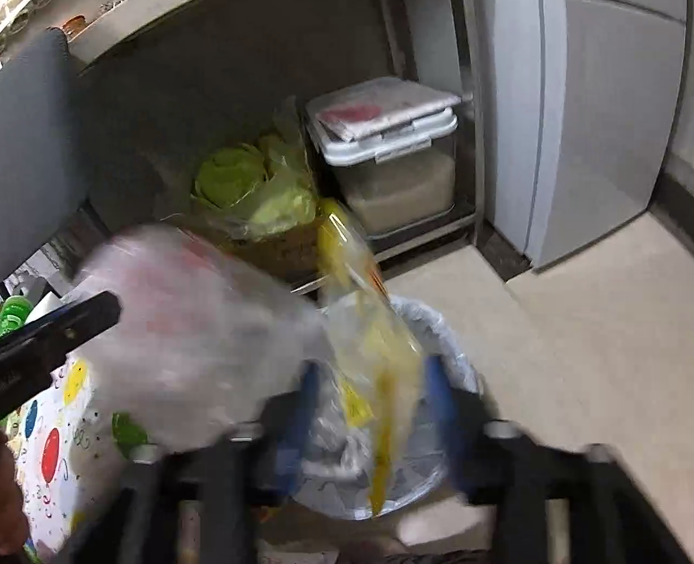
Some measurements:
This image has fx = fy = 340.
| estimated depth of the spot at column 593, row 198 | 55.2cm |
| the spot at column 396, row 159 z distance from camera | 59.6cm |
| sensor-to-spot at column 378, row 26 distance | 68.8cm |
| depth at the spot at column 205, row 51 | 62.1cm |
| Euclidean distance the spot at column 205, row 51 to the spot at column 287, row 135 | 35.4cm |
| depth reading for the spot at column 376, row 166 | 60.2cm |
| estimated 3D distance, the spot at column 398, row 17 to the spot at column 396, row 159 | 45.6cm |
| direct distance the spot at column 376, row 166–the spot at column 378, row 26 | 46.3cm |
